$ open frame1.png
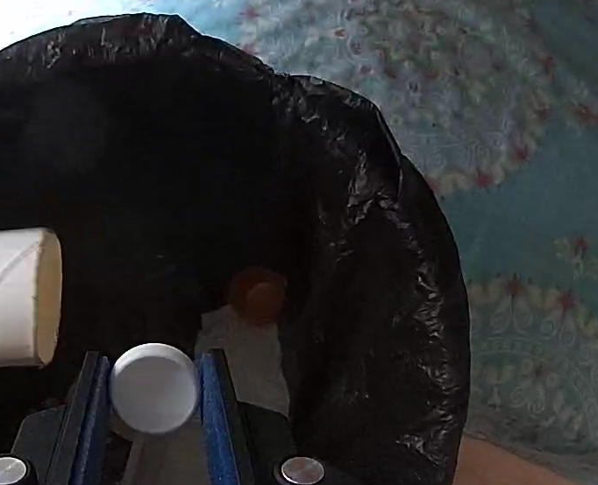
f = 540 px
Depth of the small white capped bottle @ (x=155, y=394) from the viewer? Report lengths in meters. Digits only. 0.104
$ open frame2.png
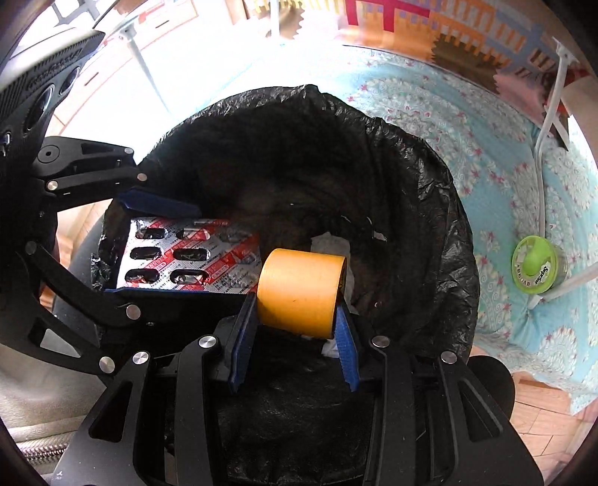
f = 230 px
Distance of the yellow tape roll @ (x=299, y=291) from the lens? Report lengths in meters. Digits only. 0.107
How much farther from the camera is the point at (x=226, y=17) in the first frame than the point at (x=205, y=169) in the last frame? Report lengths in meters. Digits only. 0.192
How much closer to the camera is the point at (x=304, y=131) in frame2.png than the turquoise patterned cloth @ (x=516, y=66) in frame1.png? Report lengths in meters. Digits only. 0.195
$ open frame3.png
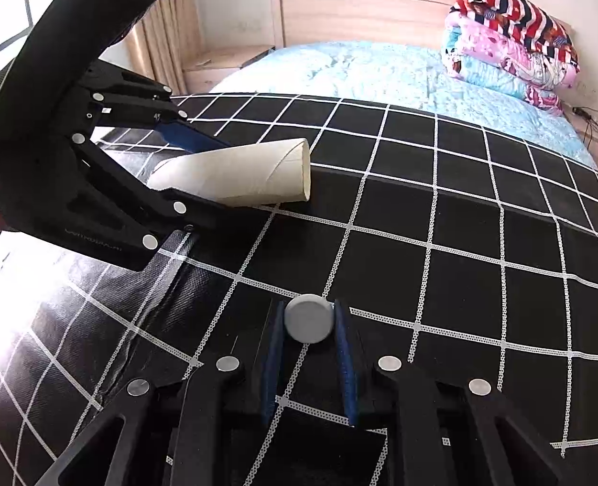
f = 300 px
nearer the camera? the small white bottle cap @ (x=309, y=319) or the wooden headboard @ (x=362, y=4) small white bottle cap
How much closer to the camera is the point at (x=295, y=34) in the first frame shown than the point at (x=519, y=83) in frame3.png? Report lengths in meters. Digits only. 0.432
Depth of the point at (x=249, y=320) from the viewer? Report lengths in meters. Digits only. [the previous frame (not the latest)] 0.093
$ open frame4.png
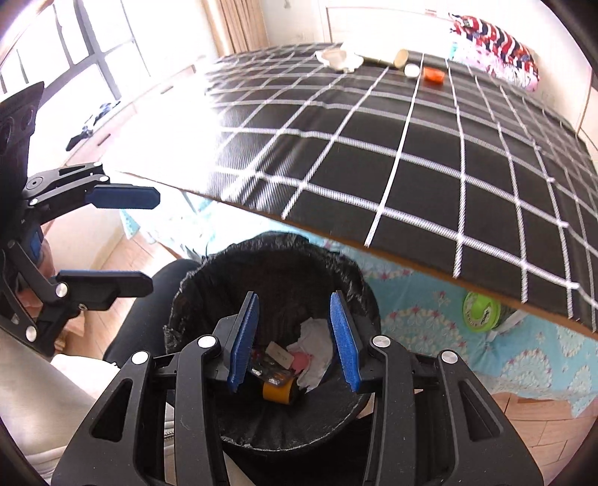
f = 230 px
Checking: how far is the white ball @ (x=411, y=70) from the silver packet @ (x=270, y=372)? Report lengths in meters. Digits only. 0.407
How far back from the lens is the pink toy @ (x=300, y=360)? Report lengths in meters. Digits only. 0.275
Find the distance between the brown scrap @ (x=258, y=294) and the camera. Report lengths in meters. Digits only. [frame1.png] 0.231
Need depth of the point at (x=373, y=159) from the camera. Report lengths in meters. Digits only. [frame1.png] 0.129
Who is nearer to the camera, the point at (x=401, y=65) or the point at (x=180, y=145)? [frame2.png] point at (x=180, y=145)
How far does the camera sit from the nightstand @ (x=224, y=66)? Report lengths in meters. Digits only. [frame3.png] 1.221
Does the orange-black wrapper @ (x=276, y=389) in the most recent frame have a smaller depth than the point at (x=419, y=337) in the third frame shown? No
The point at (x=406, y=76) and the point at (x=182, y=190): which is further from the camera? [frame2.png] point at (x=406, y=76)
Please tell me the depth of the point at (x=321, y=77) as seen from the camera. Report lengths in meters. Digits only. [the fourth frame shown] 0.204
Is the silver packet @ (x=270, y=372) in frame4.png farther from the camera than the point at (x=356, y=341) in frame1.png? Yes
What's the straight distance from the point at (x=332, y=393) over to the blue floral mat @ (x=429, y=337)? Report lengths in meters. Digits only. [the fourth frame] 0.168
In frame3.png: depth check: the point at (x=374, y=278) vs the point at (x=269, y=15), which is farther point at (x=269, y=15)
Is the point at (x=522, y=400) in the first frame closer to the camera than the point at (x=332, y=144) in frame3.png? No
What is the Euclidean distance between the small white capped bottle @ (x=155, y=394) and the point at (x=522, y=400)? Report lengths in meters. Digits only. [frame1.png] 0.217
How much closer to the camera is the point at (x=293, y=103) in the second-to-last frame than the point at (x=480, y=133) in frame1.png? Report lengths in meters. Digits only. 0.053
